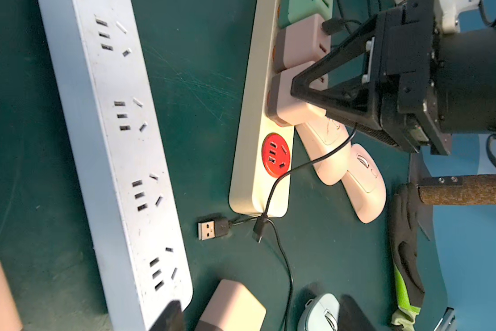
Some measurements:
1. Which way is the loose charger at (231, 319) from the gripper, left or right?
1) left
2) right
1)
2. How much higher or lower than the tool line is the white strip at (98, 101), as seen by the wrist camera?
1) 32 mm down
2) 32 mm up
2)
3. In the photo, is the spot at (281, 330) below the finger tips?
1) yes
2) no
1)
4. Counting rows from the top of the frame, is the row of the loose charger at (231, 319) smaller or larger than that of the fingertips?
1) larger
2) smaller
1)
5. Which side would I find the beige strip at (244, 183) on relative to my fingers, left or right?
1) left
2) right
1)
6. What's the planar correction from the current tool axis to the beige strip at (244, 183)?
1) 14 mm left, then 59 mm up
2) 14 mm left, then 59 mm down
2)
